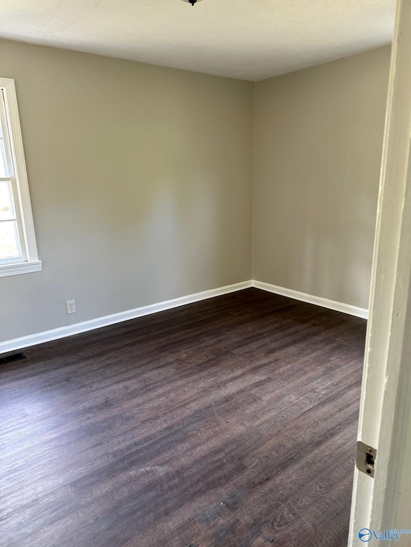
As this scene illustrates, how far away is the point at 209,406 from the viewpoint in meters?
2.39

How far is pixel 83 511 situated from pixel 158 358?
145 centimetres

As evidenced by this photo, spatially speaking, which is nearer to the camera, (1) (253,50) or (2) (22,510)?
(2) (22,510)

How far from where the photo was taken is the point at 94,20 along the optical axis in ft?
8.23

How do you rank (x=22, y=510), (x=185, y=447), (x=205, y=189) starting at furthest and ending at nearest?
(x=205, y=189), (x=185, y=447), (x=22, y=510)

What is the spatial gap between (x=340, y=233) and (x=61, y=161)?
9.20 feet

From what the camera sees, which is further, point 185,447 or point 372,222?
point 372,222

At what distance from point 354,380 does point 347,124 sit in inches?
96.1

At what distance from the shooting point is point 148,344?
131 inches

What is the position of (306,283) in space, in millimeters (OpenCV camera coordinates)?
(1177, 112, 4281)

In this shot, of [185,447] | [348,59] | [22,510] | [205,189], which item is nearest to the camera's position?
[22,510]

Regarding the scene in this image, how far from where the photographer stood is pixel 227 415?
2.29 meters

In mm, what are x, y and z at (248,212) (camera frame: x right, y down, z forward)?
(543, -775, 4676)

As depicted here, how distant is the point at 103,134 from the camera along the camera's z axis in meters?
3.40

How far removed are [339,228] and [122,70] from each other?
263 cm

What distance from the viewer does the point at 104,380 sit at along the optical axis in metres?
2.74

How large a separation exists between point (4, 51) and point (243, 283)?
3417 mm

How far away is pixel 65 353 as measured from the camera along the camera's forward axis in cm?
316

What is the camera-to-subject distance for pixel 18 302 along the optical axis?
3.22 metres

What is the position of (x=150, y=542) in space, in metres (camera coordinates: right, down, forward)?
(-0.22, 1.09, 1.50)

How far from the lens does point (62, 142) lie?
3.21m

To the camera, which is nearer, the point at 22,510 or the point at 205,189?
the point at 22,510

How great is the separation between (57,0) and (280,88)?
262 centimetres
